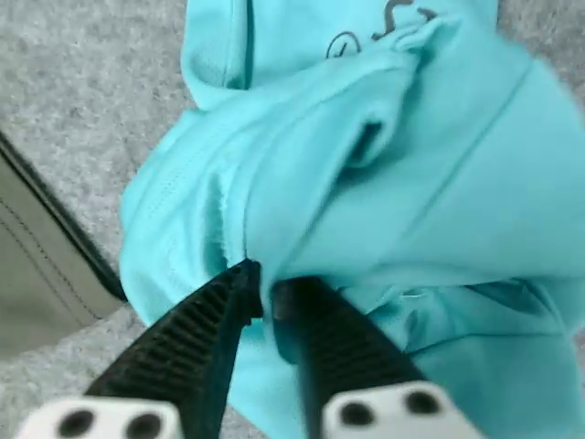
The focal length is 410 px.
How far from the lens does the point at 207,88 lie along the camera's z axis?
0.14m

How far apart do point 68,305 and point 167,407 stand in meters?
0.11

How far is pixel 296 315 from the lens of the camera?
111 mm

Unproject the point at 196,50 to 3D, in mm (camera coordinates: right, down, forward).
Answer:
(-30, -54, 137)

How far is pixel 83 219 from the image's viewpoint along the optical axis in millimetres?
155

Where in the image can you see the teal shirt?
(440, 183)

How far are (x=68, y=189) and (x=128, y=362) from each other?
0.09 meters

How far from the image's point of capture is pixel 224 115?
0.13 m

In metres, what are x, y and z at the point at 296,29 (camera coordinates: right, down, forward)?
(0.003, -0.061, 0.137)

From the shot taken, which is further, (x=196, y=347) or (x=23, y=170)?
(x=23, y=170)

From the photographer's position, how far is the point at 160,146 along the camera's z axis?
0.14 metres

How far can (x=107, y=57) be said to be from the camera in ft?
0.46

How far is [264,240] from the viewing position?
129 millimetres

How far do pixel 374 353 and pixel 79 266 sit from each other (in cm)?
12.1

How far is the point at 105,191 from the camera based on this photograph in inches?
5.99

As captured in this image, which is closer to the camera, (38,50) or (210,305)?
(210,305)

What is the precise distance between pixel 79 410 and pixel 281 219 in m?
0.07

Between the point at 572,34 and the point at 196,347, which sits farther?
the point at 572,34
